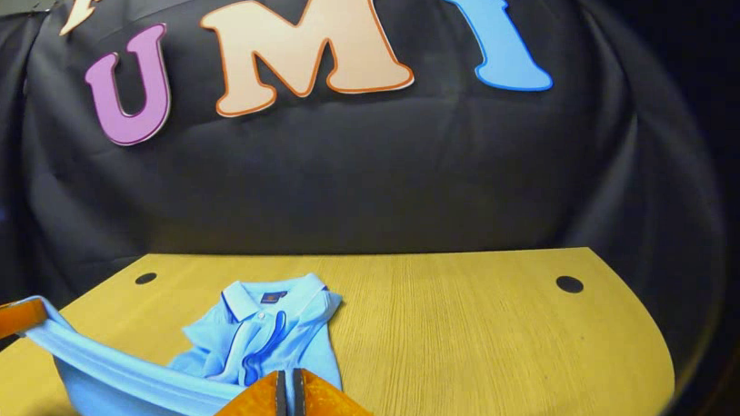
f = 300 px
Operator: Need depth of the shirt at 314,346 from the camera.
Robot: About 11.9 inches from the camera.
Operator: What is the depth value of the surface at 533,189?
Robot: It's about 20.5 inches away.
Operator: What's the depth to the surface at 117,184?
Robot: 19.4 inches from the camera.
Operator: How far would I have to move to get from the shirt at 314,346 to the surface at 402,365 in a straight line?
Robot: About 4.3 inches, straight-line.
